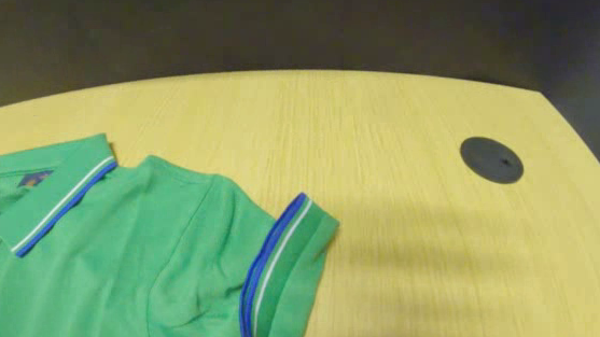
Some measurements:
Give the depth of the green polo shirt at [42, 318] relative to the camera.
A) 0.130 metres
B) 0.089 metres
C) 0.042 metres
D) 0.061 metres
A
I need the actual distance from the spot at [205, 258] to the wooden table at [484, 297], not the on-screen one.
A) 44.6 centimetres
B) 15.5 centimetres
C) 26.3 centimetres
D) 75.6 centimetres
B
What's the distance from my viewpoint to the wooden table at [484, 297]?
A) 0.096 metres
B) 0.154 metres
B
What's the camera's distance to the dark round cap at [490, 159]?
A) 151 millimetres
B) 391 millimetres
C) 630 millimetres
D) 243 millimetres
D
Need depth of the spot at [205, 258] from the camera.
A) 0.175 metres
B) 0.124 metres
A
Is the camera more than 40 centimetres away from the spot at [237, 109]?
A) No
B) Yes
A
